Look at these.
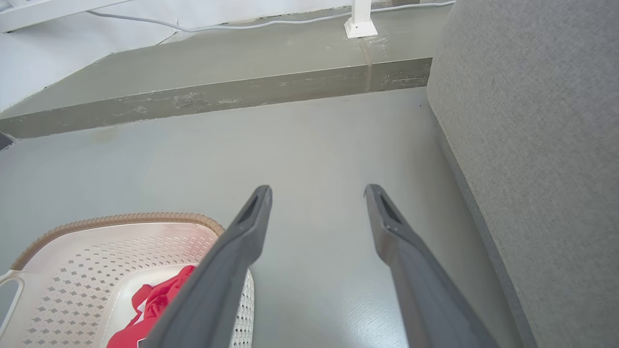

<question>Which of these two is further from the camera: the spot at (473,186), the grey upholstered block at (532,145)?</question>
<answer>Comparing the grey upholstered block at (532,145) and the spot at (473,186), the more distant object is the spot at (473,186).</answer>
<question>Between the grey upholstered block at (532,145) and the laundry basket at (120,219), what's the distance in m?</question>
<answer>The laundry basket at (120,219) lies at a distance from the grey upholstered block at (532,145) of about 0.412 meters.</answer>
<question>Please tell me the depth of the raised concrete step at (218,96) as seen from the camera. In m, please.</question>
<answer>The camera sees the raised concrete step at (218,96) at a depth of 0.557 meters.</answer>
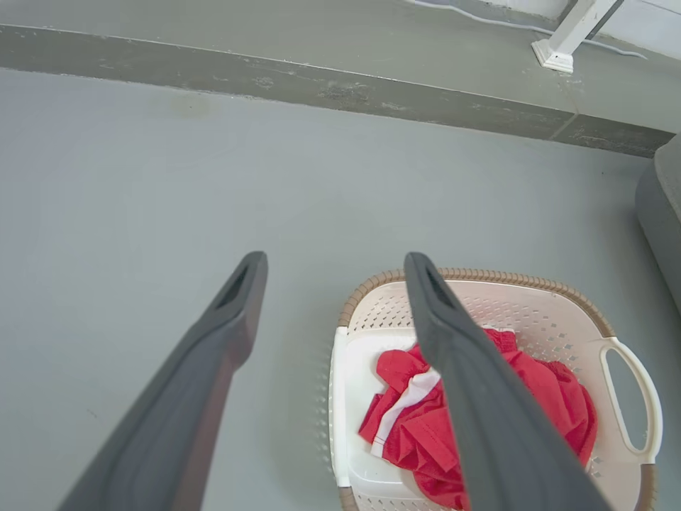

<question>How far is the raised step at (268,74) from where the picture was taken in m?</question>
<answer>The estimated depth of the raised step at (268,74) from the camera is 0.522 meters.</answer>
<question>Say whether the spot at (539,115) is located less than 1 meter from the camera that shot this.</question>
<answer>Yes.</answer>
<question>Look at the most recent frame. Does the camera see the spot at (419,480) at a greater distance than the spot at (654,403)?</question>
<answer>Yes.</answer>
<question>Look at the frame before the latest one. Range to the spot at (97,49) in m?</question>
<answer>The spot at (97,49) is at a depth of 0.681 meters.</answer>
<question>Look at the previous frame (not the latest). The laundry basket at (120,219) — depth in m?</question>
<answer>Seen from the camera, the laundry basket at (120,219) lies at a depth of 0.272 meters.</answer>
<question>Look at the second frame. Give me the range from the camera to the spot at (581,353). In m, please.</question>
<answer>The z-distance from the camera to the spot at (581,353) is 0.375 meters.</answer>
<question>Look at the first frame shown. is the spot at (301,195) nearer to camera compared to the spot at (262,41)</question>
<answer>Yes.</answer>
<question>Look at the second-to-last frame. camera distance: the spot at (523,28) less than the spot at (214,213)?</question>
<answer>Yes.</answer>
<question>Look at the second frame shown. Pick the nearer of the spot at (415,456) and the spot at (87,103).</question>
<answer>Of the spot at (415,456) and the spot at (87,103), the lower depth value goes to the spot at (415,456).</answer>
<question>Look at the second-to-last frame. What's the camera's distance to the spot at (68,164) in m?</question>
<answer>The z-distance from the camera to the spot at (68,164) is 0.557 meters.</answer>
